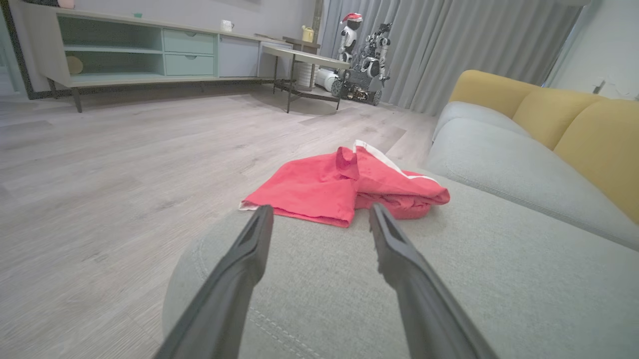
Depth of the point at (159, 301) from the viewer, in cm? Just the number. 55
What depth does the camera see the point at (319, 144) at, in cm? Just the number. 159
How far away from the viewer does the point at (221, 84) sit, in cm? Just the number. 255
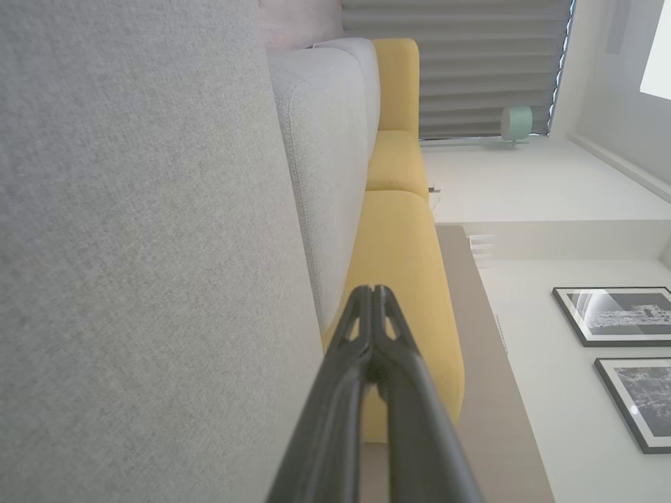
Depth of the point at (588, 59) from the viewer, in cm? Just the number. 293
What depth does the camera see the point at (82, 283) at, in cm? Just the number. 14
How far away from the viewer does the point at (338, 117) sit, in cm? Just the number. 81
